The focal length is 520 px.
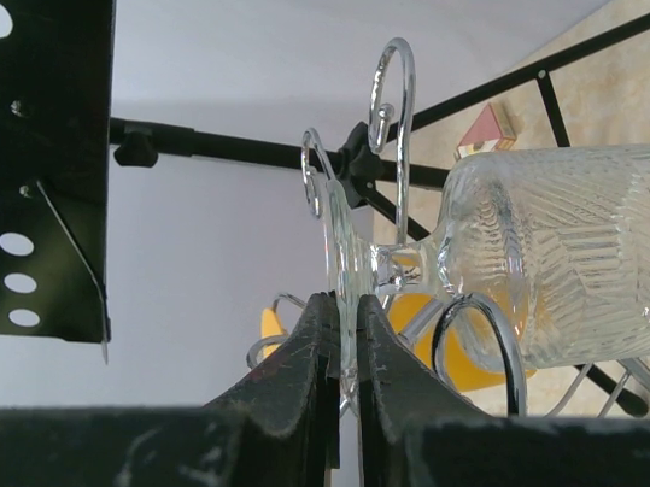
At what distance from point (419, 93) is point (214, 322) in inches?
22.42

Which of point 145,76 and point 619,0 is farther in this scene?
point 145,76

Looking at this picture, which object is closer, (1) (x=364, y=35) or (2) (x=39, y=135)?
(2) (x=39, y=135)

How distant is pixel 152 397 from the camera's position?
966 mm

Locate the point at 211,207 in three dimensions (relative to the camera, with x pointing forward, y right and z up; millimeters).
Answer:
(1036, -219, 70)

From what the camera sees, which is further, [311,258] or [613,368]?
[311,258]

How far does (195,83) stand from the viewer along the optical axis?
795 millimetres

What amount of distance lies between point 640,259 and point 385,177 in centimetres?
30.2

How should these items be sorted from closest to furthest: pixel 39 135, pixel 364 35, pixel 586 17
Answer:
pixel 39 135, pixel 586 17, pixel 364 35

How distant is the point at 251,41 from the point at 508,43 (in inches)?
12.55

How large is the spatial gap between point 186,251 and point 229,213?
0.361 ft

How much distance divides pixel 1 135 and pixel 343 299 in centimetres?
29.5

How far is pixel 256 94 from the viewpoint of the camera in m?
0.82

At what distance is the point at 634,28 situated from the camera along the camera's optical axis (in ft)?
1.31

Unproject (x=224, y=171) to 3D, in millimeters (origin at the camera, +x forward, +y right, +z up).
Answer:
(1054, -198, 144)

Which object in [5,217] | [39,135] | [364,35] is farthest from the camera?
[364,35]

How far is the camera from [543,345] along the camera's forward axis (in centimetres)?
13.5

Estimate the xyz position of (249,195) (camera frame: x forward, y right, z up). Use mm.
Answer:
(1062, -151, 96)

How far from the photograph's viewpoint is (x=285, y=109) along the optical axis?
0.86 m

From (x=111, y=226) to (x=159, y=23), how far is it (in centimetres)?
45.7

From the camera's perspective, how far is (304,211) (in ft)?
3.58

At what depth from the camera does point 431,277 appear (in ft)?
0.49

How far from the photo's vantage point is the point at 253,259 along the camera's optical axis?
1.05 meters
